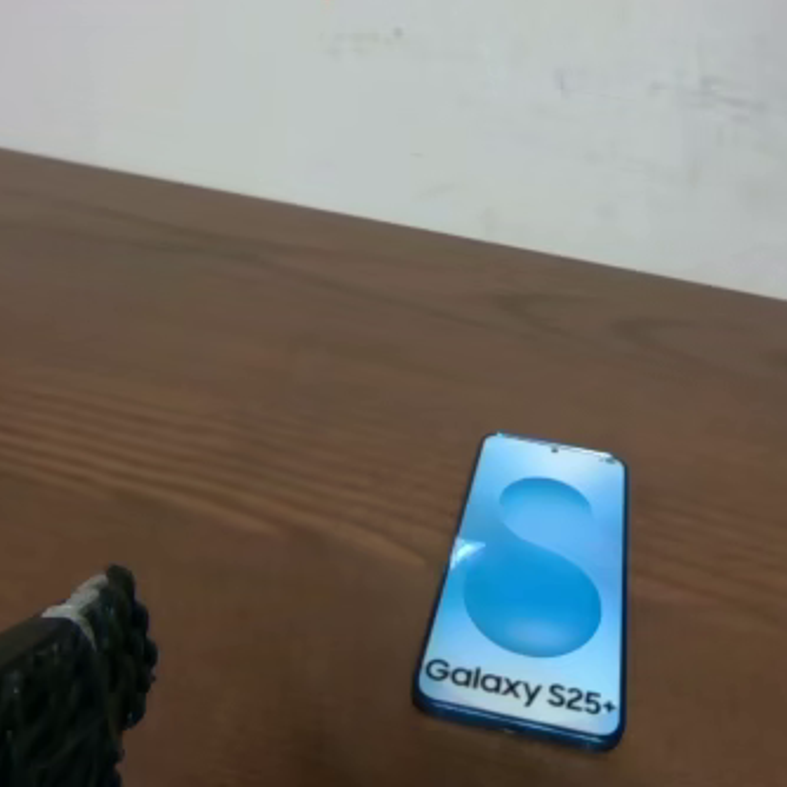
A grasp on the phone at (524, 646) requires a jaw opening of about 0.073 m.
From where the picture was taken, the phone at (524, 646) is about 0.287 m away.
